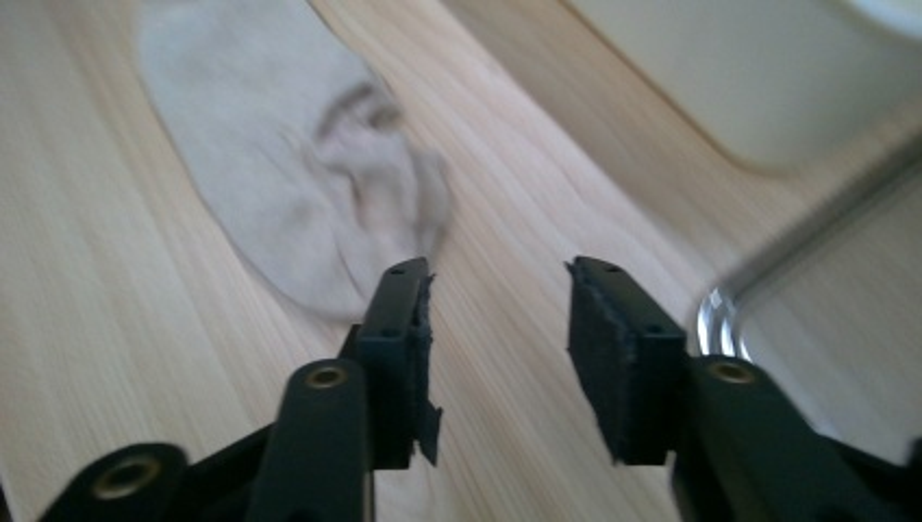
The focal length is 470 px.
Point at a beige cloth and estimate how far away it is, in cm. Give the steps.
Position in the image: (320, 190)
Endpoints: (201, 195), (370, 72)
Size in pixels = √((370 - 201)² + (195 - 72)²) = 209 px
True size ≈ 8.9 cm
Distance = focal length · true size / size in pixels = 470 · 8.9 / 209 = 20.0 cm
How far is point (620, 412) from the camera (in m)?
0.068
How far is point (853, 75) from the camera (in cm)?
12.2
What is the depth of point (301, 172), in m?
0.196
